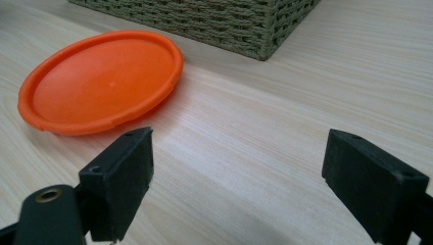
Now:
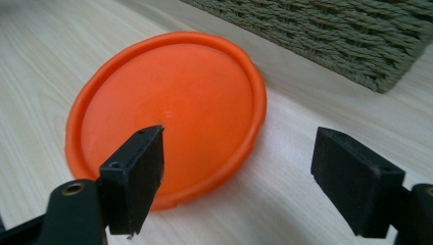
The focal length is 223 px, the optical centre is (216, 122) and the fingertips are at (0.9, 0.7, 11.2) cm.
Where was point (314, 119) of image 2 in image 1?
[220, 78]
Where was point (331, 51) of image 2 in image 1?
[228, 36]
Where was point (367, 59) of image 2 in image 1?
[248, 37]
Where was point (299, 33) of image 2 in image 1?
[207, 27]
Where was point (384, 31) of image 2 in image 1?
[249, 15]
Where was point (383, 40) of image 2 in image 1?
[251, 22]
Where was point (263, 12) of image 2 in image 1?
[182, 16]
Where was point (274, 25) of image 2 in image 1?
[190, 25]
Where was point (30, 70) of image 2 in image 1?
out of view
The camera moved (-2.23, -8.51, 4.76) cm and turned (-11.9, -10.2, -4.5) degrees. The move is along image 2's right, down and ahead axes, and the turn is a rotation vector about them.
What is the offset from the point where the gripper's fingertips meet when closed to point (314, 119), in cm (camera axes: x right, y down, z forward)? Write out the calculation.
Match in image 1: (220, 78)
Lens distortion: small
Corrected for the turn = (220, 78) rotated by (11.9, 10.2, 4.5) degrees = (268, 28)
Parallax in y = 28 - 119 = -91 px
Pixels from centre = 28 - 122 = -94 px
Depth = (focal length * move down - pixels from centre * move ahead) / parallax = (223 * (-8.51) - (-94) * 4.76) / (-91) = (-1897.73 - (-447.44)) / (-91) = -1450.29 / (-91) = 15.9 cm
Right of the camera = (x - centre x) * depth / focal length = (314 - 216) * 15.9 / 223 = 7.0 cm
Down from the camera = (y - centre y) * depth / focal length = (119 - 122) * 15.9 / 223 = -0.2 cm
Offset = (right, down, depth) - fingertips = (7.0, -0.2, 15.9) - (0.9, 0.7, 11.2) = (6.1, -0.9, 4.7) cm
If I closed now, would that point be between the fingertips? no
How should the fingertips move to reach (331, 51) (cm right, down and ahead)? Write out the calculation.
Match in image 1: (228, 36)
Lens distortion: small
Corrected for the turn = (228, 36) rotated by (11.9, 10.2, 4.5) degrees = (282, -23)
Parallax in y = -23 - 51 = -74 px
Pixels from centre = -23 - 122 = -145 px
Depth = (focal length * move down - pixels from centre * move ahead) / parallax = (223 * (-8.51) - (-145) * 4.76) / (-74) = (-1897.73 - (-690.2)) / (-74) = -1207.53 / (-74) = 16.3 cm
Right of the camera: about 8.5 cm
Down from the camera: about -5.3 cm
Offset = (right, down, depth) - fingertips = (8.5, -5.3, 16.3) - (0.9, 0.7, 11.2) = (7.6, -6.0, 5.1) cm
If I closed now, would that point be between the fingertips? no
